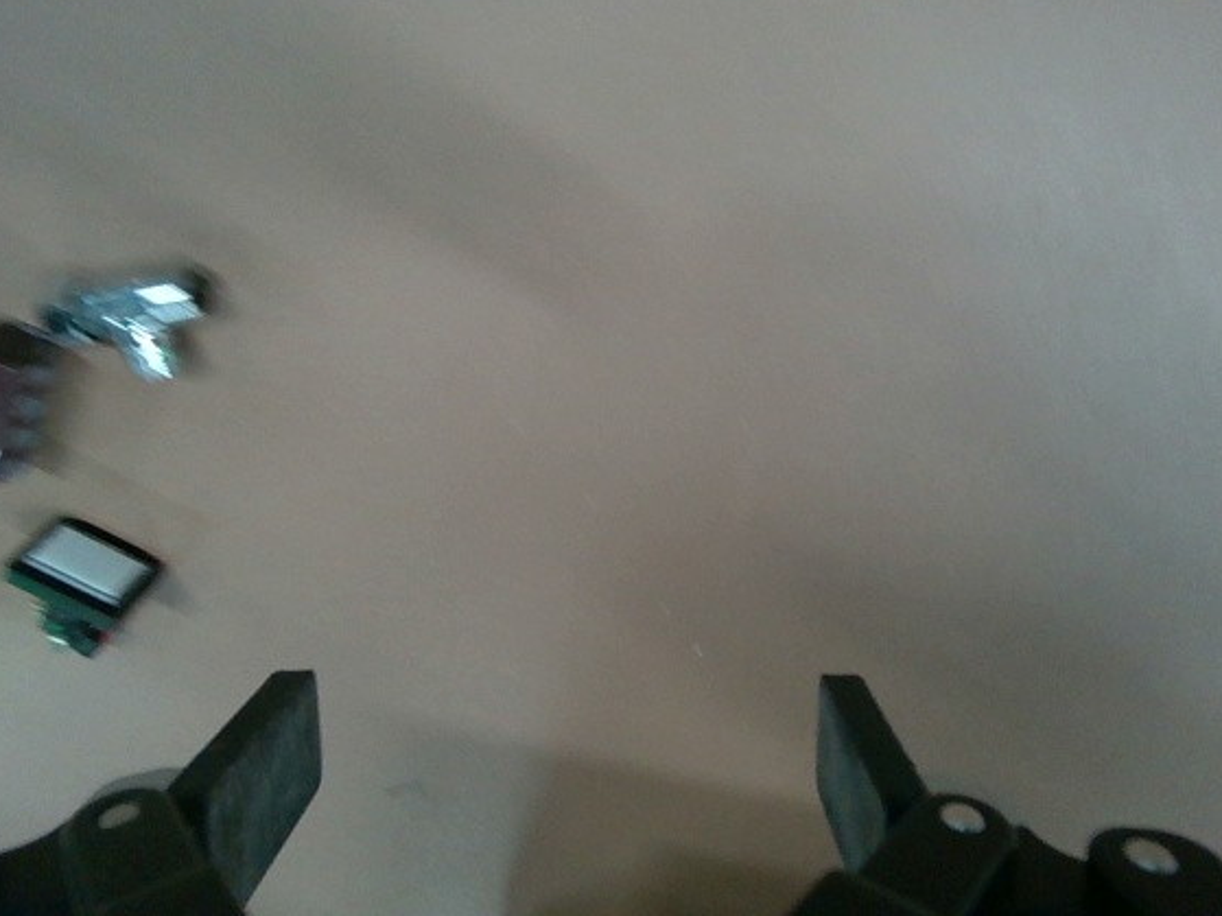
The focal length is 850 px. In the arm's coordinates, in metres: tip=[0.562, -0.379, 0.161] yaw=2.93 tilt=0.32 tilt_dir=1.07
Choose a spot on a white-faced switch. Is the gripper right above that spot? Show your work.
White-faced switch: pixel (81, 576)
Spot straight below the gripper: (634, 392)
Error right in the picture: about -0.234 m
Error up in the picture: about -0.081 m
Picture right, in the arm's axes = (cos(yaw), sin(yaw)) = (cos(2.93), sin(2.93)) = (-0.978, 0.210)
Picture up, in the arm's axes = (-sin(yaw), cos(yaw)) = (-0.210, -0.978)
Move = error right * picture right + error up * picture up = -0.234 * (-0.978, 0.210) + (-0.081) * (-0.210, -0.978) = (0.246, 0.030) m
New position = tip + move = (0.562, -0.379) + (0.246, 0.030) = (0.808, -0.349) m
Length of the move = sqrt(0.246^2 + 0.030^2) = 0.248 m
Lined up (within 0.02 m)? 0.248 >= 0.02, so no
